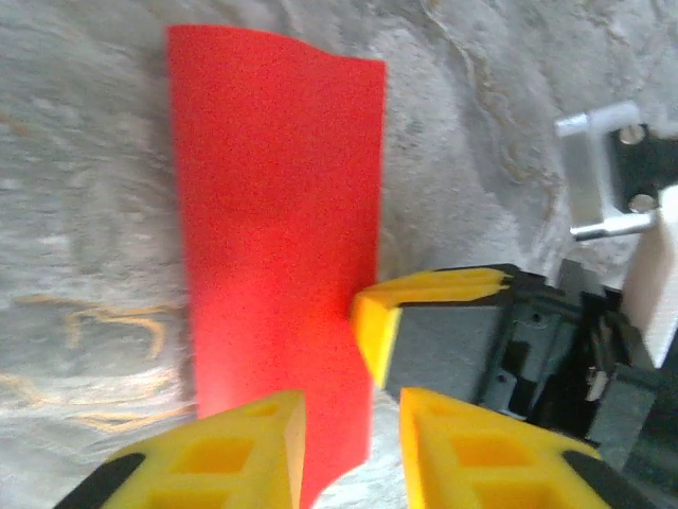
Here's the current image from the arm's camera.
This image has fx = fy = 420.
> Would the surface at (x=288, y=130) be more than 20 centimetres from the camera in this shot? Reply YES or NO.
NO.
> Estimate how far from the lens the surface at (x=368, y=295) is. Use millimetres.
Roughly 174 millimetres from the viewpoint.
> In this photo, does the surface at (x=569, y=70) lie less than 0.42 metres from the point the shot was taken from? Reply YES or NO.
YES.
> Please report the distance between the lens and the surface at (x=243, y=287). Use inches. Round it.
Approximately 6 inches.
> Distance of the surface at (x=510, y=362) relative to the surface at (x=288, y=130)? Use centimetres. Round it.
approx 11 centimetres
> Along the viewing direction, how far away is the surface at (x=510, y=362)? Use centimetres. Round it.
I'd say 14 centimetres.
